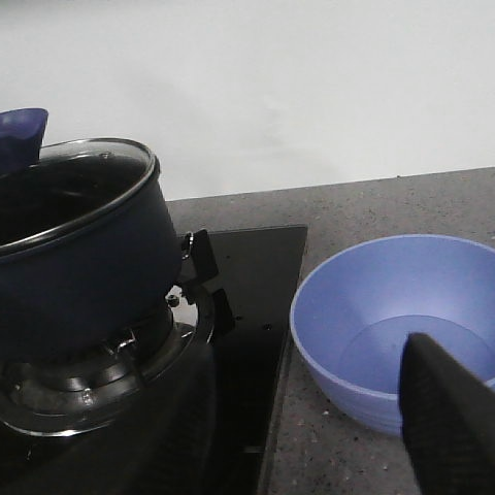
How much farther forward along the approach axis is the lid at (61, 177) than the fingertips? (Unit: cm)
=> 25.9 cm
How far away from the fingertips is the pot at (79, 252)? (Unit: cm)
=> 22.7 cm
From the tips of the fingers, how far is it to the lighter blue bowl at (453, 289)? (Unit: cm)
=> 26.9 cm
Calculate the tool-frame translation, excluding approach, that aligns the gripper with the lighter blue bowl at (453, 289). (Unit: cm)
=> right 10.7 cm / down 9.3 cm
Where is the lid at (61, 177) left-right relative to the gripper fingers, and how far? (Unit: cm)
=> left 17.4 cm
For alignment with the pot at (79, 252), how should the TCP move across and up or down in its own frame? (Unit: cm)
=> left 13.3 cm / down 4.2 cm
